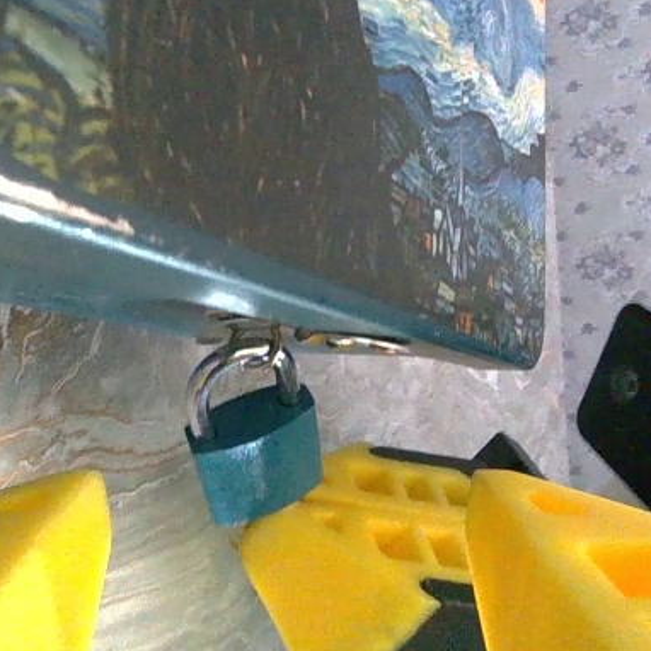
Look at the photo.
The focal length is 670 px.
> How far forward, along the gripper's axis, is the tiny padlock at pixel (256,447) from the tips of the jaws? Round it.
3 cm
